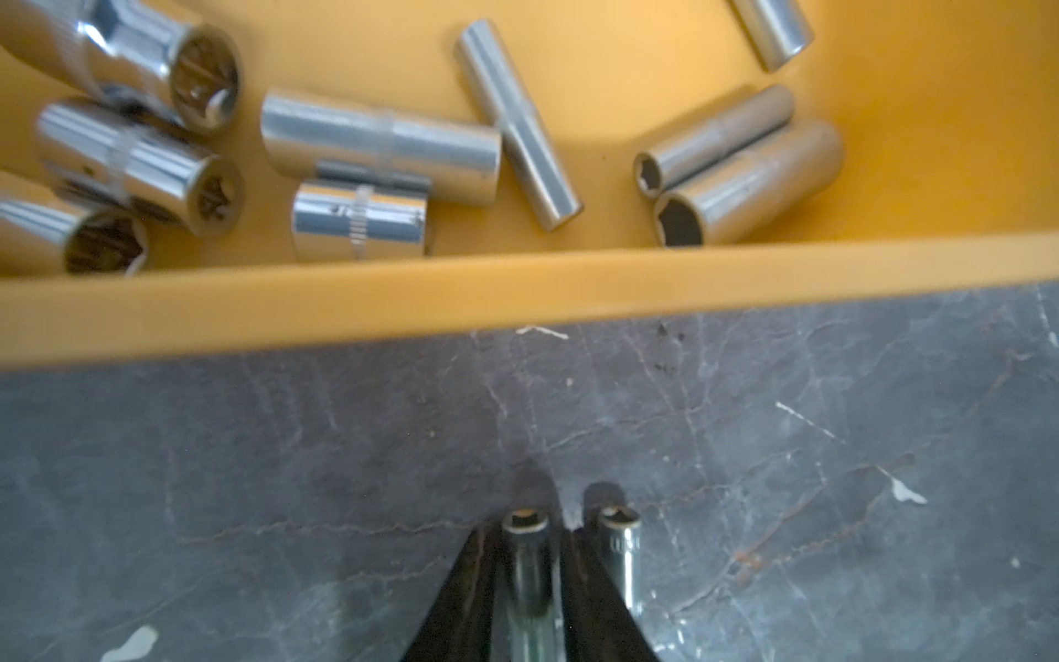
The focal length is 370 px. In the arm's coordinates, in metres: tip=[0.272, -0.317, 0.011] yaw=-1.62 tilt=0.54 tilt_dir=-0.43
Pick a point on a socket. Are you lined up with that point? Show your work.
Socket: pixel (528, 564)
Spot straight below the gripper: (526, 544)
Offset right in the picture: about 0.000 m
Offset up in the picture: about -0.003 m
Picture right, in the arm's axes = (cos(yaw), sin(yaw)) = (cos(-1.62), sin(-1.62)) = (-0.049, -0.999)
Picture up, in the arm's axes = (-sin(yaw), cos(yaw)) = (0.999, -0.049)
Move = offset right * picture right + offset up * picture up = 0.000 * (-0.049, -0.999) + (-0.003) * (0.999, -0.049) = (-0.003, 0.000) m
Target = tip + move = (0.272, -0.317) + (-0.003, 0.000) = (0.269, -0.317) m
Length of the move = sqrt((-0.003)^2 + 0.000^2) = 0.003 m
Lined up (within 0.02 m)? 0.003 < 0.02, so yes
